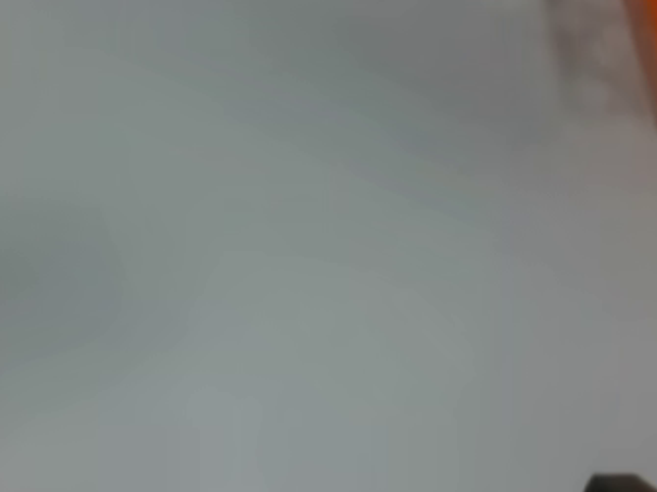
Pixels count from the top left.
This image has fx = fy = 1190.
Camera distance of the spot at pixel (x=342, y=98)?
Maybe 0.456 meters.
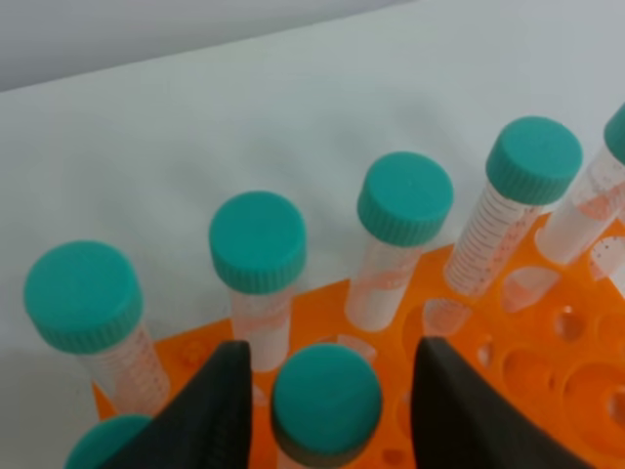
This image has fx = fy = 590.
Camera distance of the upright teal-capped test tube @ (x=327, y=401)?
Maybe 0.101 meters.
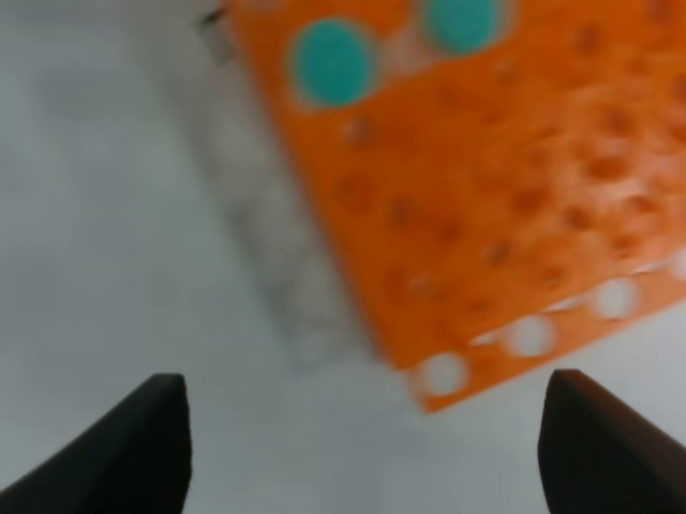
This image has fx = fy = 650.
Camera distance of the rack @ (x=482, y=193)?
Maybe 0.245 meters.
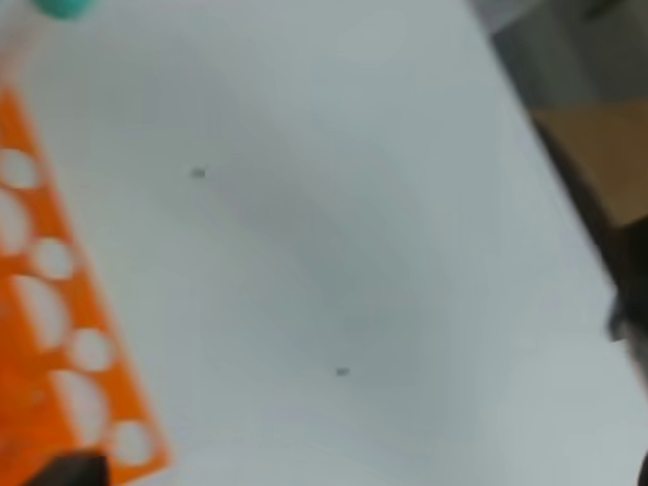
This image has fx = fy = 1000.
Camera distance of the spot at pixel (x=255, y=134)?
Maybe 0.543 meters.
